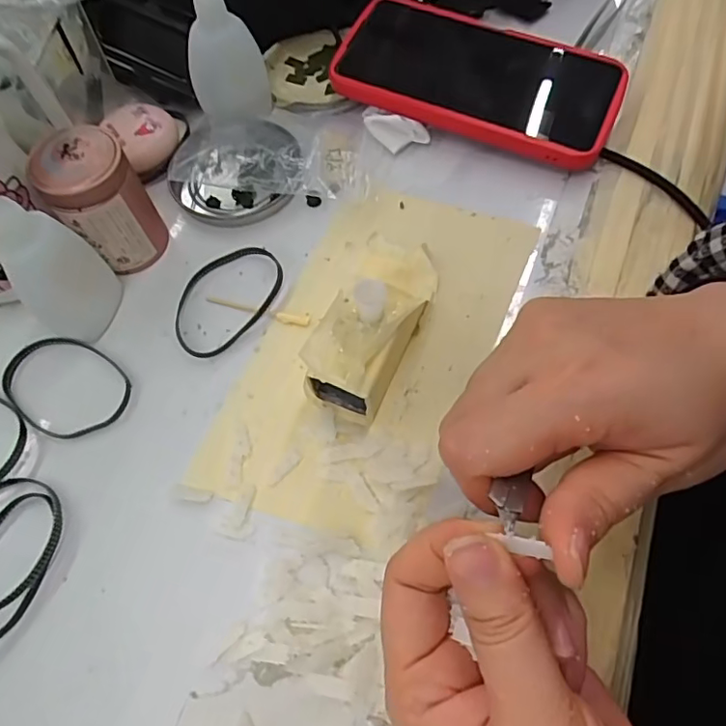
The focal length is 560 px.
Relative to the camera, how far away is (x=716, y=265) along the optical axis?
0.23m

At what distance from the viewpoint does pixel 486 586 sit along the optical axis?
0.16 metres

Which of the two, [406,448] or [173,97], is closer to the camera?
[406,448]

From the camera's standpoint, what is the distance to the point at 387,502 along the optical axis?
0.25m

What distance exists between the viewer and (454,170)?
1.112 ft

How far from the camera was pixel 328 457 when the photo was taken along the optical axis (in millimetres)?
260

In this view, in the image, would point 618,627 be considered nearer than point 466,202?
Yes

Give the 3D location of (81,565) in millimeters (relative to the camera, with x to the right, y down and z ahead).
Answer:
(-123, 88, 246)

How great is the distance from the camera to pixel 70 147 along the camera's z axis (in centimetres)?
27.3

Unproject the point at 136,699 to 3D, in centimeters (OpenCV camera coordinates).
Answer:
(-8.9, 13.2, 22.2)

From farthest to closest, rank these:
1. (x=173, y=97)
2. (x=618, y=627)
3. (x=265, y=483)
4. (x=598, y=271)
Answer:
(x=173, y=97) → (x=598, y=271) → (x=265, y=483) → (x=618, y=627)

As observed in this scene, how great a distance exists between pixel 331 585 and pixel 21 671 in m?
0.13

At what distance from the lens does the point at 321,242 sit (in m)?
0.32

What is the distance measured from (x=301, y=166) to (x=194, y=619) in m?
0.24

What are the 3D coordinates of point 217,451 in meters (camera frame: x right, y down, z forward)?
(-0.069, 0.042, 0.266)

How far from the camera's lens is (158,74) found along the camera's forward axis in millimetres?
378

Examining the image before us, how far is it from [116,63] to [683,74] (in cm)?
37.1

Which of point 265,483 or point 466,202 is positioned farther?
point 466,202

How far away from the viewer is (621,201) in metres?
0.32

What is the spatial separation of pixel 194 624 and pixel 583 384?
180 millimetres

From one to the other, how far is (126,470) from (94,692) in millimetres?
90

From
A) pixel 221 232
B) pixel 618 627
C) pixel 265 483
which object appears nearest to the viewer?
pixel 618 627

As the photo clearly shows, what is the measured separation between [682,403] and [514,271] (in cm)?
14.9
